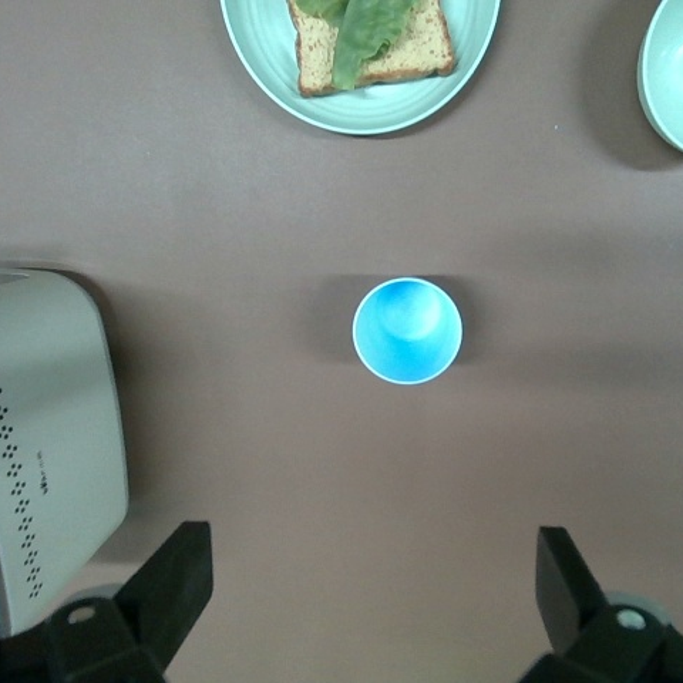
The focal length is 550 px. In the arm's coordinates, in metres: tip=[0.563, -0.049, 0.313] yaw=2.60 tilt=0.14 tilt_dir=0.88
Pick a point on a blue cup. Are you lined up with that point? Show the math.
Blue cup: at (407, 327)
Spot straight below the gripper: (405, 336)
Offset right in the image ≈ 0.002 m
Offset up in the image ≈ 0.008 m
Image right, in the arm's axes = (cos(yaw), sin(yaw)) = (cos(2.60), sin(2.60)) = (-0.857, 0.516)
Image up, in the arm's axes = (-sin(yaw), cos(yaw)) = (-0.516, -0.857)
Move = offset right × image right + offset up × image up = 0.002 × (-0.857, 0.516) + 0.008 × (-0.516, -0.857) = (-0.006, -0.006) m
New position = tip + move = (0.563, -0.049) + (-0.006, -0.006) = (0.557, -0.055) m
Distance to move = √((-0.006)² + (-0.006)²) = 0.008 m
Lined up (within 0.02 m)? 0.008 < 0.02, so yes
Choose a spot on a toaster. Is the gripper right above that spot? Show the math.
Toaster: at (37, 440)
Spot straight below the gripper: (405, 336)
Offset right in the image ≈ -0.248 m
Offset up in the image ≈ -0.043 m
Image right, in the arm's axes = (cos(yaw), sin(yaw)) = (cos(2.60), sin(2.60)) = (-0.857, 0.516)
Image up, in the arm's axes = (-sin(yaw), cos(yaw)) = (-0.516, -0.857)
Move = offset right × image right + offset up × image up = -0.248 × (-0.857, 0.516) + (-0.043) × (-0.516, -0.857) = (0.235, -0.091) m
New position = tip + move = (0.563, -0.049) + (0.235, -0.091) = (0.798, -0.140) m
Distance to move = √(0.235² + (-0.091)²) = 0.252 m
Lined up (within 0.02 m)? 0.252 ≥ 0.02, so no
